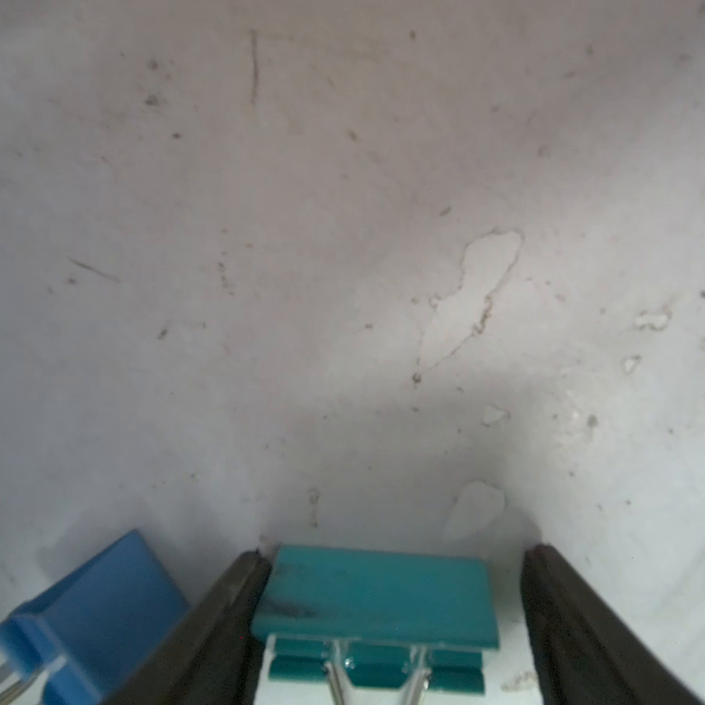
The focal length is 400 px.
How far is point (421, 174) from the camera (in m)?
0.084
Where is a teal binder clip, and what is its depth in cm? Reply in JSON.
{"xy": [374, 620], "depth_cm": 8.2}
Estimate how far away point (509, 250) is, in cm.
8.6
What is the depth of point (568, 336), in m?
0.088
